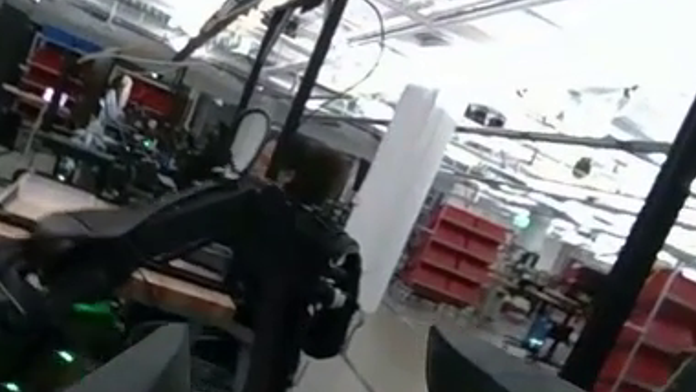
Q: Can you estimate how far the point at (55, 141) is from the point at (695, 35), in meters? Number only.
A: 3.684
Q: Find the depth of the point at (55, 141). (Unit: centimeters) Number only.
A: 272.5
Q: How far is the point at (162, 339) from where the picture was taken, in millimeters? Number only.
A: 91
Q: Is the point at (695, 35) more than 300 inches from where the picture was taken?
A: no
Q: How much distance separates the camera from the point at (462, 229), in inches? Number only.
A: 222.1
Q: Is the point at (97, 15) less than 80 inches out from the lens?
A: no
